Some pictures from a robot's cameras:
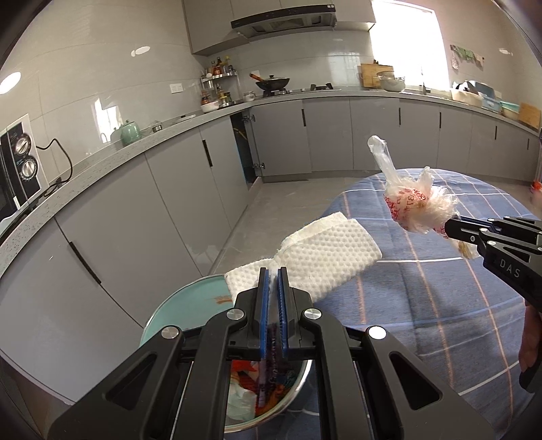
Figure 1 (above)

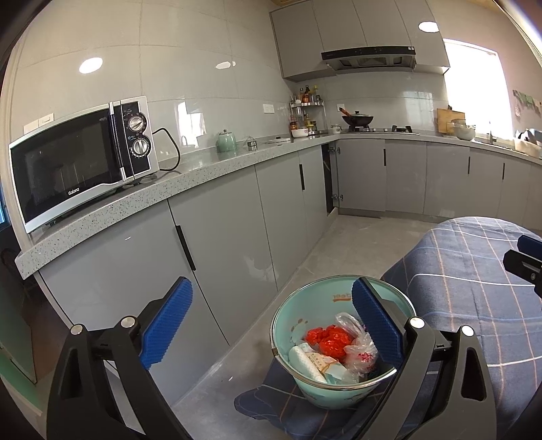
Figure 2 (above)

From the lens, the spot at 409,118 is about 1.650 m away.
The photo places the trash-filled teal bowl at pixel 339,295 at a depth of 0.371 m.
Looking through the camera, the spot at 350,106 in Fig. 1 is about 1.398 m away.
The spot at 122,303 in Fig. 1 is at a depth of 0.501 m.
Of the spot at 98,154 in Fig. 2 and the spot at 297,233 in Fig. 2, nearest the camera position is the spot at 98,154 in Fig. 2.
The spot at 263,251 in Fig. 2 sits 0.912 m from the camera.
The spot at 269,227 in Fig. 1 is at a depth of 1.401 m.
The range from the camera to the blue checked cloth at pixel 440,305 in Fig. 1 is 0.164 m.
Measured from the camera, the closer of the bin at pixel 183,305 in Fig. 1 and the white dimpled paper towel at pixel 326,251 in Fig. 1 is the white dimpled paper towel.
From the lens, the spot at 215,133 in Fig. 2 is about 1.316 m away.
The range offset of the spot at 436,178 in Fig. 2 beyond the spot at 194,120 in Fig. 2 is 0.199 m.
